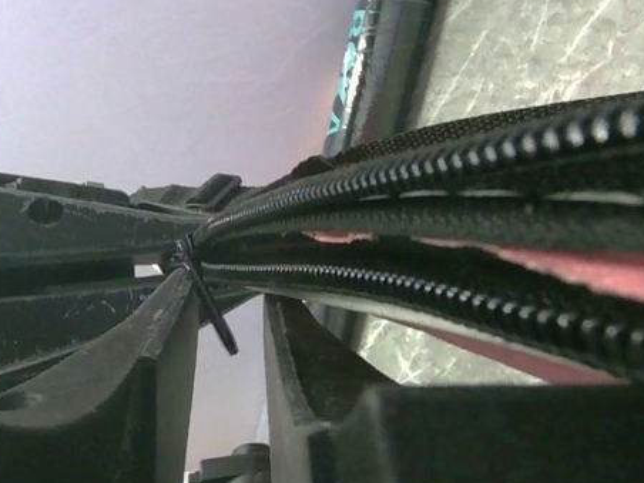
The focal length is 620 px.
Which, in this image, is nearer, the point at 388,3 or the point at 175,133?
the point at 388,3

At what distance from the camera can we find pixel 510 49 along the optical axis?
44.1 centimetres

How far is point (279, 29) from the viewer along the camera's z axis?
1.949ft

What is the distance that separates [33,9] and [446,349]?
45.3 cm

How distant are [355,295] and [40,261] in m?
0.094

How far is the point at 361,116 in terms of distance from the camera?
0.534m

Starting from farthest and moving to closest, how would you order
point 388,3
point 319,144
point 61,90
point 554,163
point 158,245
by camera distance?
point 319,144
point 61,90
point 388,3
point 158,245
point 554,163

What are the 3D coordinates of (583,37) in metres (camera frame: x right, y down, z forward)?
(0.155, -0.122, 0.380)

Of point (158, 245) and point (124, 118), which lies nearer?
point (158, 245)

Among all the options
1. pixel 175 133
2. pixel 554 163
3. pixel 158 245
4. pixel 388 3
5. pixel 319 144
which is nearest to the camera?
pixel 554 163

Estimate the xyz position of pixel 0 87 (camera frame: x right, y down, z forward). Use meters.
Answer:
(-0.298, -0.142, 0.535)

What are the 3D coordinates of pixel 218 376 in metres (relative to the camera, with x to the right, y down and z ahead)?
(-0.126, 0.162, 0.744)

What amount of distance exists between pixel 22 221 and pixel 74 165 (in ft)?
1.504

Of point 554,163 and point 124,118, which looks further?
point 124,118

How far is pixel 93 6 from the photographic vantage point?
20.98 inches

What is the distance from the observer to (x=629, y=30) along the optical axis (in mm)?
350

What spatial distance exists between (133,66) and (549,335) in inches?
22.01

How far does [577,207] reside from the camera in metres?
0.077

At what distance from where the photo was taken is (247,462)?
436 millimetres

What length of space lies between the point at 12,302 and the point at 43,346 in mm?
14

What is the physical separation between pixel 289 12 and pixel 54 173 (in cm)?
27.9

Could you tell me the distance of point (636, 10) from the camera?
0.347 meters

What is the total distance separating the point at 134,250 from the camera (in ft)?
0.556
